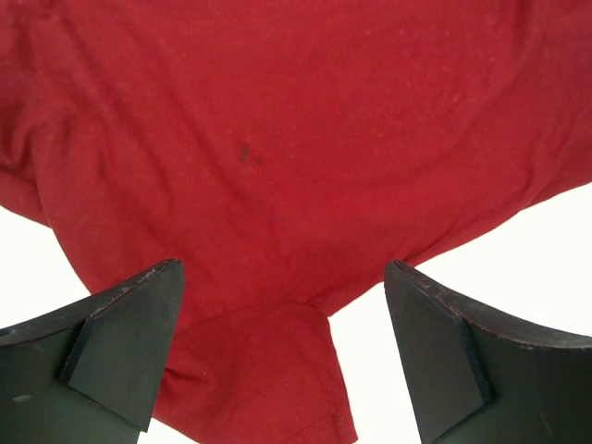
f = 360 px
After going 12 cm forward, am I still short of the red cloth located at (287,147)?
Yep
